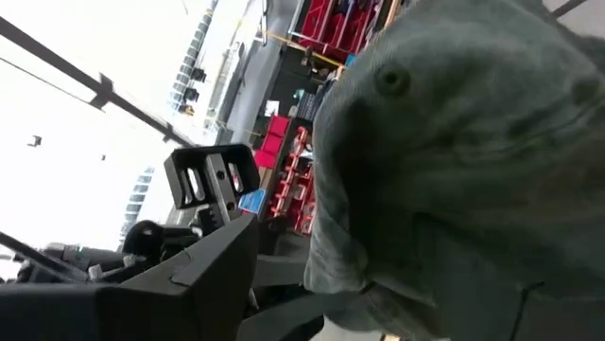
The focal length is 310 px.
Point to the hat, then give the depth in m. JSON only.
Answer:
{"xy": [464, 162], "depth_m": 0.088}

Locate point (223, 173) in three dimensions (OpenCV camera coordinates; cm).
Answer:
(-5.0, 0.1, 19.3)

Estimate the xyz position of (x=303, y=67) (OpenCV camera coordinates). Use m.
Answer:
(0.014, -1.822, 5.295)

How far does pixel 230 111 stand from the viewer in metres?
5.17

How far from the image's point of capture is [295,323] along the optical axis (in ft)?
0.50

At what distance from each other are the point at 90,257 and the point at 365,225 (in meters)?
0.19

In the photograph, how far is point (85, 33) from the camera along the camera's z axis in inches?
103.76

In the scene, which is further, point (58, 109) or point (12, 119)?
point (58, 109)

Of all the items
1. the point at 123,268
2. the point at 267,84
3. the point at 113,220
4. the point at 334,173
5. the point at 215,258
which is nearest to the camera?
the point at 215,258

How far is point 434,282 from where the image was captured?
0.09 metres

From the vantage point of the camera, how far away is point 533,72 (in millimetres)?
73

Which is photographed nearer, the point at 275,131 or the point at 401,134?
the point at 401,134

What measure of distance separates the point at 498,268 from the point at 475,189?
0.03 meters

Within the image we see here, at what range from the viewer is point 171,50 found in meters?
3.85

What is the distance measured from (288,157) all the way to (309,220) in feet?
1.64

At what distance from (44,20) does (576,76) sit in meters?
3.18

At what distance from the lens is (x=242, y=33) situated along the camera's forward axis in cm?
505.6

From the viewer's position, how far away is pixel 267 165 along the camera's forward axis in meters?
2.30
